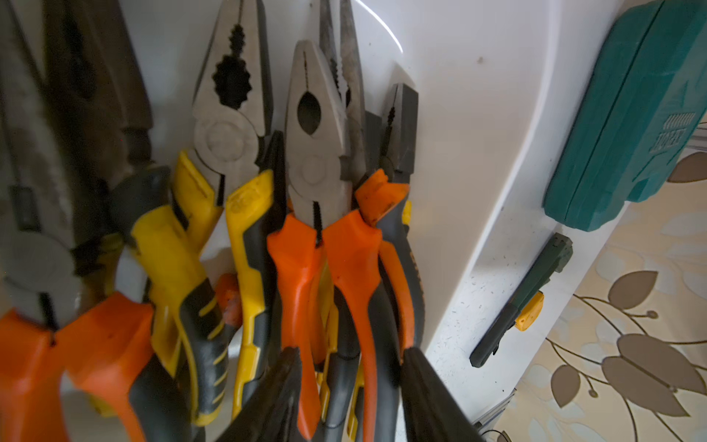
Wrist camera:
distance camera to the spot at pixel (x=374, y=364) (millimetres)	86
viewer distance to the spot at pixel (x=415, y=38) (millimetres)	117
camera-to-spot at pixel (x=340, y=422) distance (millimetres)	114
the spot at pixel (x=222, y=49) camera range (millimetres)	77
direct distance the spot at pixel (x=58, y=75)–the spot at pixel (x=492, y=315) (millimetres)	442
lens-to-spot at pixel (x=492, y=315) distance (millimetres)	360
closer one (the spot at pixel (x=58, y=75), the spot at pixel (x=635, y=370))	spot at pixel (x=58, y=75)
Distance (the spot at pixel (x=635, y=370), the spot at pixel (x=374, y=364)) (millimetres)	871
